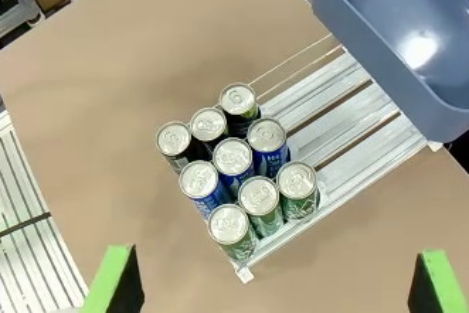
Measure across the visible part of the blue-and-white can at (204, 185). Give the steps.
Actual size ~ 4.6 cm
Edges: (189, 197), (218, 176)
Size in pixels = sqrt((218 - 189)**2 + (197 - 176)**2) = 36 px
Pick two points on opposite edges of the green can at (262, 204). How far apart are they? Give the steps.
Actual size ~ 4.6 cm
Edges: (249, 213), (280, 194)
Size in pixels = sqrt((280 - 249)**2 + (213 - 194)**2) = 36 px
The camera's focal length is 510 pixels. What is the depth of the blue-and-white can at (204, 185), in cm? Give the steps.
Depth = focal length * actual size / size in pixels = 510 * 4.6 / 36 = 65.2 cm
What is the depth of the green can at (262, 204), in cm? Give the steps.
Depth = focal length * actual size / size in pixels = 510 * 4.6 / 36 = 65.2 cm
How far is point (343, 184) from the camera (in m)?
0.78
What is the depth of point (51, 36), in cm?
97.6
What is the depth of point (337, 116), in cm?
82.7
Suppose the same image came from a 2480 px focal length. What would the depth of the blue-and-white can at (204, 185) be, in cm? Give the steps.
Depth = focal length * actual size / size in pixels = 2480 * 4.6 / 36 = 316.9 cm
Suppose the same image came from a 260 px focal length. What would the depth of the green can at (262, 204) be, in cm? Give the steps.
Depth = focal length * actual size / size in pixels = 260 * 4.6 / 36 = 33.2 cm
